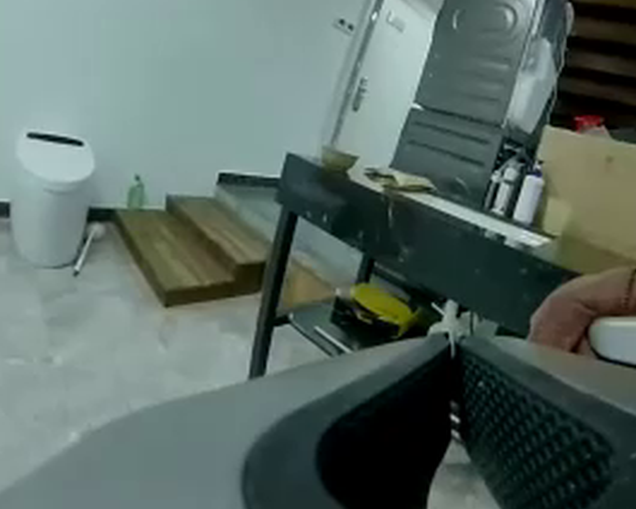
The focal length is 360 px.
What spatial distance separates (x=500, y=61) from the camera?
1.24 m

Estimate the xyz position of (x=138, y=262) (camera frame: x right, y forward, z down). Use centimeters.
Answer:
(-97.3, 204.9, 7.0)

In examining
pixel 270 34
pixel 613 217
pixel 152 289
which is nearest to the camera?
pixel 613 217

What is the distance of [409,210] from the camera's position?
0.77 m

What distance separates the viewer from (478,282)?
0.66 metres

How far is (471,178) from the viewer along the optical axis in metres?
1.41

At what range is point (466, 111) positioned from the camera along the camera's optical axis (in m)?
1.39

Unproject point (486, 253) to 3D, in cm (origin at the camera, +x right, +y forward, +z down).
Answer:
(31.4, 64.8, 0.7)

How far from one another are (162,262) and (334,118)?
203.1cm

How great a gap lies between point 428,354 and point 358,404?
3.1 cm

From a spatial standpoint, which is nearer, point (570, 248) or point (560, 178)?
point (570, 248)

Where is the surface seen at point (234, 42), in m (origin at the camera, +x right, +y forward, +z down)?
(-0.675, 2.371, -1.437)

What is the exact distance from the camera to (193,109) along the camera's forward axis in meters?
2.45

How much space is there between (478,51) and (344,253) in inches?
51.63

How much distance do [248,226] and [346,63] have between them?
1.77 meters

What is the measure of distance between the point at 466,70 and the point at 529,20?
361 mm

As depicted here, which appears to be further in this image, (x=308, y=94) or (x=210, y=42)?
(x=308, y=94)

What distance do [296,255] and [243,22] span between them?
171.7 centimetres

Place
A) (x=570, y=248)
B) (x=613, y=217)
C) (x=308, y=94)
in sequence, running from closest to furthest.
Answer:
(x=570, y=248) → (x=613, y=217) → (x=308, y=94)

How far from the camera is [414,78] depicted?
3.61m

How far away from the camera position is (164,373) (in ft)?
4.63

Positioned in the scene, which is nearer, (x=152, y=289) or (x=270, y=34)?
(x=152, y=289)

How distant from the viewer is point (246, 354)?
1633 millimetres
